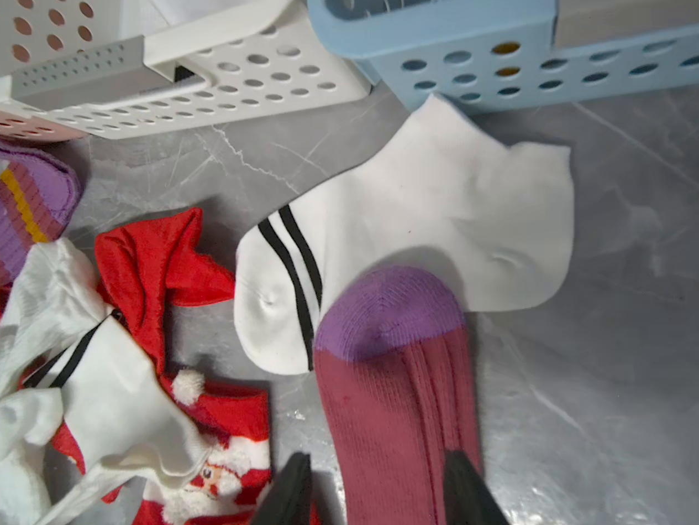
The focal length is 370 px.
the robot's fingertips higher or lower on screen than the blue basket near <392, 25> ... lower
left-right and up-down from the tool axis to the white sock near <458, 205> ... 0.04 meters right, 0.03 meters up
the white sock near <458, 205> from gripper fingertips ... 0.11 meters
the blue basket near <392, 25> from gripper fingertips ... 0.11 meters
